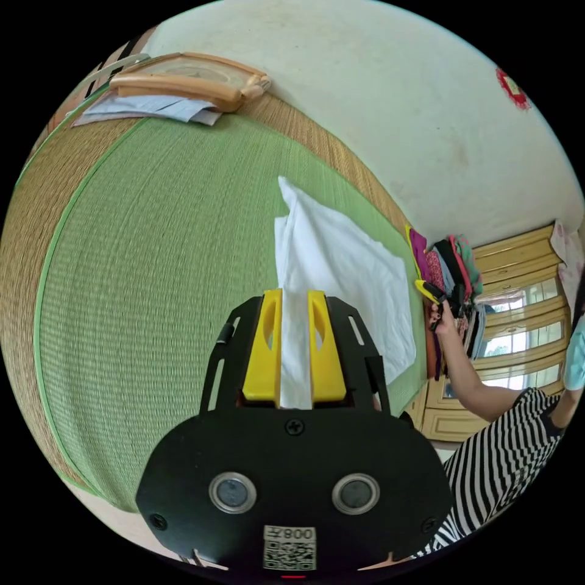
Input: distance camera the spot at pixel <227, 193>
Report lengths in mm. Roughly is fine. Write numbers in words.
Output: Two hundred twenty-two millimetres
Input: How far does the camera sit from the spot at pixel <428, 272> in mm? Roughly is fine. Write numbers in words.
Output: Eight hundred seventy-seven millimetres
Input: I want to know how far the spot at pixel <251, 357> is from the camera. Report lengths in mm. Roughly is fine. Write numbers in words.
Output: Seventy-six millimetres
